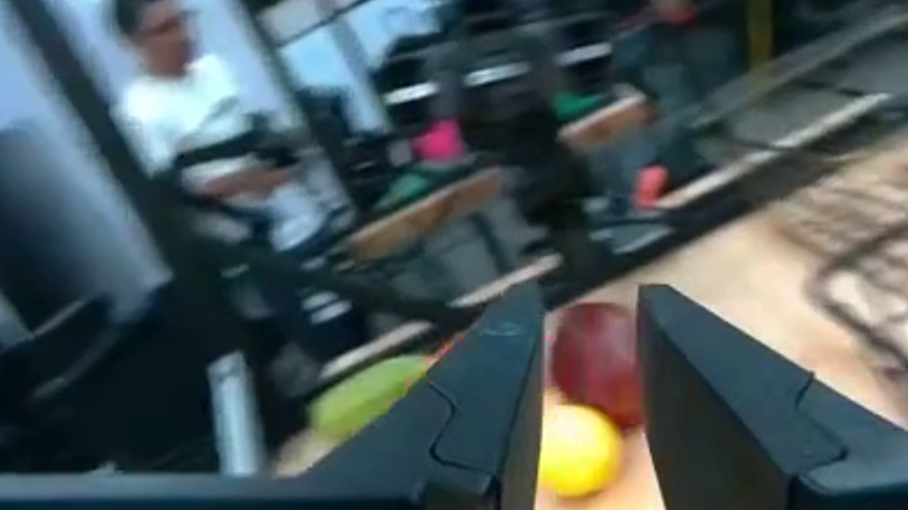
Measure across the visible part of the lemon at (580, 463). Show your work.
Real size ~ 5.1 cm
Edge pixels: (577, 498), (585, 407)
Size in pixels = sqrt((585 - 577)**2 + (498 - 407)**2) = 91 px
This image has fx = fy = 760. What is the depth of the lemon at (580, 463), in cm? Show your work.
Depth = focal length * real size / size in pixels = 760 * 5.1 / 91 = 42.6 cm
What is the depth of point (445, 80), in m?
0.570
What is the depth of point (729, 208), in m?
0.758
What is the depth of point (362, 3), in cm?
369.9
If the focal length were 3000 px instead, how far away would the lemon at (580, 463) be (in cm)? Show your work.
Depth = focal length * real size / size in pixels = 3000 * 5.1 / 91 = 168.1 cm
